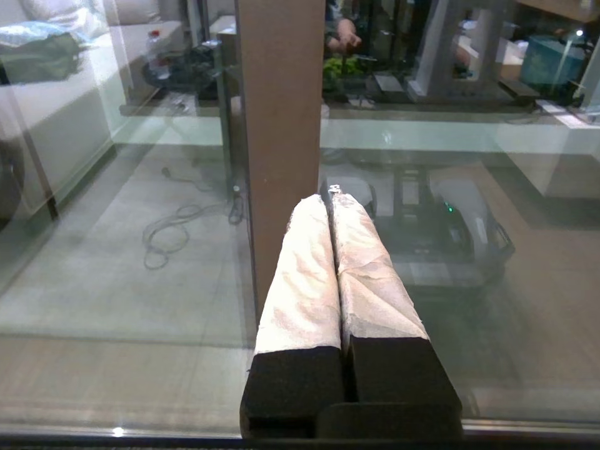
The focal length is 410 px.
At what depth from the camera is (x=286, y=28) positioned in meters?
0.347

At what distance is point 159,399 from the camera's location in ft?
3.356

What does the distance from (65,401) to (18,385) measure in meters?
0.158

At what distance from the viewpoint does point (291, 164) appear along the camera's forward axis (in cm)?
42.5

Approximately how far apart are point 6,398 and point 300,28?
1.208 m

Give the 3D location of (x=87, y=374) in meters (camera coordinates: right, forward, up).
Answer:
(-0.583, 1.079, -0.412)

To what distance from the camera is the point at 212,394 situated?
1032mm

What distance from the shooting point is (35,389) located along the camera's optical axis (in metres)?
1.045

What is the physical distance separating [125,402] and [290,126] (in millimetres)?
938

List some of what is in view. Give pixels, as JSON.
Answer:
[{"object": "loose cable", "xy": [172, 230]}, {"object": "glass", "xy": [515, 263]}]

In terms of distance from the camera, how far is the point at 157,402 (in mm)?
1017

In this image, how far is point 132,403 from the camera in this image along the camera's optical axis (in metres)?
1.014

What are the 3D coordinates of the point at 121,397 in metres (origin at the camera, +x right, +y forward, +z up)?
(-0.466, 1.027, -0.451)

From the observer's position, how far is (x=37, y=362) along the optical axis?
1.107 m
